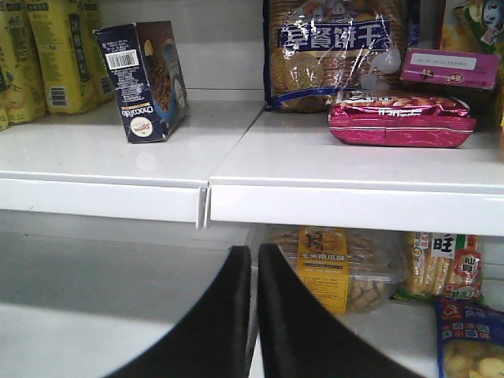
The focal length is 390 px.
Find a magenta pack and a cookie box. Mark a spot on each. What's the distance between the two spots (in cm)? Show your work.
Magenta pack: pixel (468, 70), depth ~ 37.8 cm
Cookie box: pixel (138, 51), depth ~ 39.0 cm
Offset across the image ~ 32.2 cm
Depth offset = 39.0 - 37.8 = 1.2 cm
Distance = sqrt(offset across the image**2 + depth offset**2) = sqrt(32.2**2 + 1.2**2) = 32.2 cm
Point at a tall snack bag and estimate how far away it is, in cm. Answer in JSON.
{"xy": [21, 90], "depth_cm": 51.6}
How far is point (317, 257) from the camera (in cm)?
57.0
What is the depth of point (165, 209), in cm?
32.6
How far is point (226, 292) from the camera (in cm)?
8.7
